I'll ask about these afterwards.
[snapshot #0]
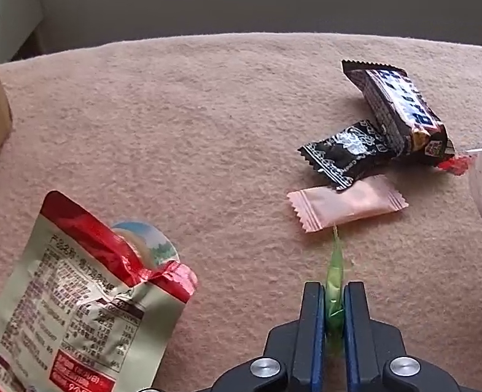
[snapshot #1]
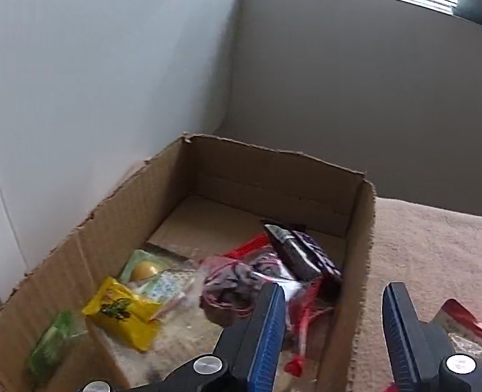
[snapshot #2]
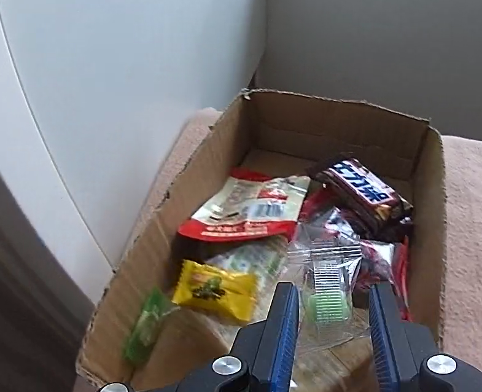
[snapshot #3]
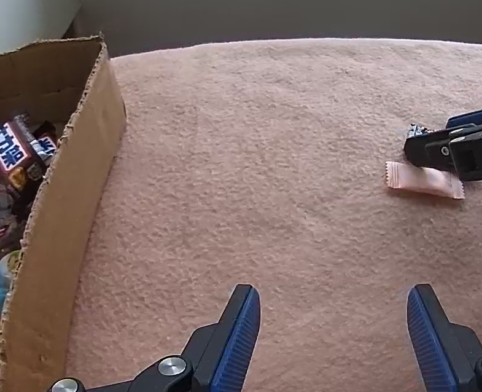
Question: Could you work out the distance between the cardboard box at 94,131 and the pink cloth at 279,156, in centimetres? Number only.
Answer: 10.6

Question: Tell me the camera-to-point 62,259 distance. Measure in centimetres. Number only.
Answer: 16.2

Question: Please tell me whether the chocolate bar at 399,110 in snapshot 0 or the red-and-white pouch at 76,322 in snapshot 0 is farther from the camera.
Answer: chocolate bar

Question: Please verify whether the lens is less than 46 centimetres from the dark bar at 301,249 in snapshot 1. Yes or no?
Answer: yes

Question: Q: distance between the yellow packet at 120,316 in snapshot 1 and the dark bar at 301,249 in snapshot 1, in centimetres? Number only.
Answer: 13.2

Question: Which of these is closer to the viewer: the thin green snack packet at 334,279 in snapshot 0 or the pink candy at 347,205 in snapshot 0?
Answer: thin green snack packet

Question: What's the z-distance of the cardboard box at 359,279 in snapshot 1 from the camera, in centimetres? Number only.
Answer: 20.1

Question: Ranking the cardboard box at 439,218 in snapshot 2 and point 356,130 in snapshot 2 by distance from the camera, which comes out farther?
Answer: point 356,130 in snapshot 2

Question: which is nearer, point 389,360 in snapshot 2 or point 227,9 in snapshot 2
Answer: point 389,360 in snapshot 2

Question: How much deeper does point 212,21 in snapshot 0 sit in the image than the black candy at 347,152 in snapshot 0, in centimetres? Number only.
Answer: 48.0

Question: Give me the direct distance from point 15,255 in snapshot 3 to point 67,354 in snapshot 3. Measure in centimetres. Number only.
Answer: 5.2

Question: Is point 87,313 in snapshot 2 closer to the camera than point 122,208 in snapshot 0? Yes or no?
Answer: no

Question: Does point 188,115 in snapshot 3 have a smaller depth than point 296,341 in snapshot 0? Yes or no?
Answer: no

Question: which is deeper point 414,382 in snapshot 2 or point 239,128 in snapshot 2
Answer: point 239,128 in snapshot 2

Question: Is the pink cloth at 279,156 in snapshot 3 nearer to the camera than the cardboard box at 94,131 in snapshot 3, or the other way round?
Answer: cardboard box

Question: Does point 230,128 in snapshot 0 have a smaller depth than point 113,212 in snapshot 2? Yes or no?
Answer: yes

